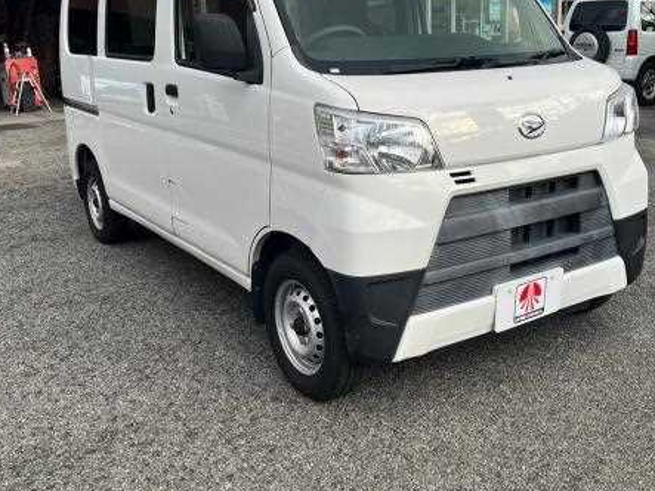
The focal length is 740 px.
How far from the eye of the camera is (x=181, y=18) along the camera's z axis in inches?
145

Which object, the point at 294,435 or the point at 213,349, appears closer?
the point at 294,435

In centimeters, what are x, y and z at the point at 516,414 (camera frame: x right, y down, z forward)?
(80, 72, 314)

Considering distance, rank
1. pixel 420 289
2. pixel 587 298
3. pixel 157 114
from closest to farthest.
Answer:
pixel 420 289, pixel 587 298, pixel 157 114

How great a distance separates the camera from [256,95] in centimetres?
311

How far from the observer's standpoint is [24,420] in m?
3.21

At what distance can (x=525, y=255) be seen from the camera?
9.96 feet

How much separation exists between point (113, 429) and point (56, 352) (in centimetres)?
92

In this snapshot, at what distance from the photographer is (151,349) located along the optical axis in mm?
3876

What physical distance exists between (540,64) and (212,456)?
220 cm

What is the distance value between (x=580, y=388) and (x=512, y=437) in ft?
1.80

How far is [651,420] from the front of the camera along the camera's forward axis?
3054 mm

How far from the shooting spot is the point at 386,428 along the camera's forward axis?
3071mm

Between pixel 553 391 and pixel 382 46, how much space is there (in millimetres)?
1705

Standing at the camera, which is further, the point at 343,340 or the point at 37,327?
the point at 37,327

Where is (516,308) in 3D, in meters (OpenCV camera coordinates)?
(0.79, 0.26, 3.06)

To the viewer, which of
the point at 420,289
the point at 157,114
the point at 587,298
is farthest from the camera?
the point at 157,114

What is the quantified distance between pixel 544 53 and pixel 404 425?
1.83 m

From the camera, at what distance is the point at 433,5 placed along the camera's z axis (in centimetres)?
347

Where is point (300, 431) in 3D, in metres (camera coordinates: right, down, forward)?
(-0.11, 0.77, 3.07)

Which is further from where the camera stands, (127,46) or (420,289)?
(127,46)

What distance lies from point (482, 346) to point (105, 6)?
320cm

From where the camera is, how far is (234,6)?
318cm
